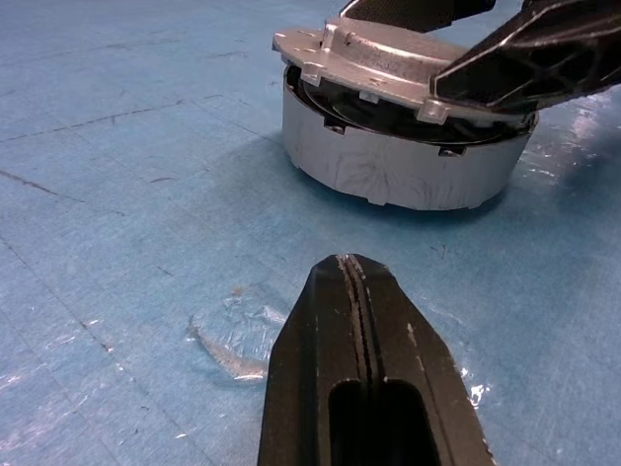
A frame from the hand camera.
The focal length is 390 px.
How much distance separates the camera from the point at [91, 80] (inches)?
8.0 inches
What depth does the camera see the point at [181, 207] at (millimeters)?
134 millimeters
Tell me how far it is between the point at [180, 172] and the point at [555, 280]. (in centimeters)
13.8 centimeters
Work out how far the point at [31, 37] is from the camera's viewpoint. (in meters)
0.239 meters
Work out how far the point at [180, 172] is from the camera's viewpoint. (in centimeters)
15.0 centimeters
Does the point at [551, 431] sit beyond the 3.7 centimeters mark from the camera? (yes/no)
yes
